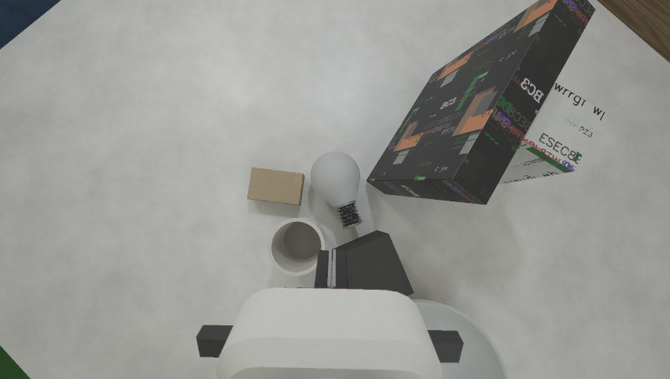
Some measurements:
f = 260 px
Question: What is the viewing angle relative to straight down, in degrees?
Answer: approx. 6°

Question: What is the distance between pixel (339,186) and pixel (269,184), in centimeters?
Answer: approx. 8.5 cm

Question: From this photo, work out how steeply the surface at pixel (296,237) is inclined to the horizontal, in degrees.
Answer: approx. 0°

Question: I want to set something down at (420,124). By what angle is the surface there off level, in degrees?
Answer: approx. 77°

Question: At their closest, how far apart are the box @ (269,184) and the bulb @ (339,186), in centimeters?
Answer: approx. 1.0 cm

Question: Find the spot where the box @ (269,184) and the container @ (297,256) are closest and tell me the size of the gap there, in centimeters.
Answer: approx. 1.4 cm

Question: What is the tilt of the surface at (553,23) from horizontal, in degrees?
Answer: approx. 13°

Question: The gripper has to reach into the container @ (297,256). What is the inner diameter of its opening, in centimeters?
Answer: approx. 4.6 cm

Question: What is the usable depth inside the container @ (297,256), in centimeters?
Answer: approx. 7.0 cm

